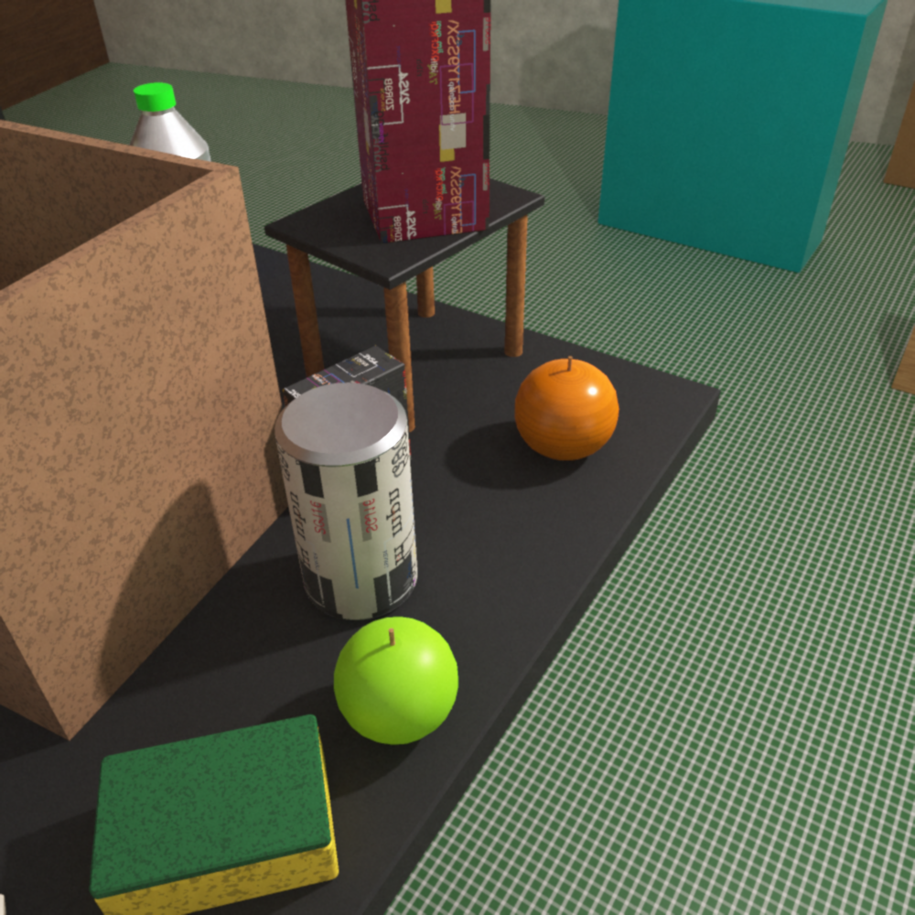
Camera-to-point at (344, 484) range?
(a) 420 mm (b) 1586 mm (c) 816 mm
a
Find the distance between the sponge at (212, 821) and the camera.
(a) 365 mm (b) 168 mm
a
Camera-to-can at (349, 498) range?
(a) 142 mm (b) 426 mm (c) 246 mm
b
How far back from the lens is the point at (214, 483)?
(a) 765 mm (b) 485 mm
b
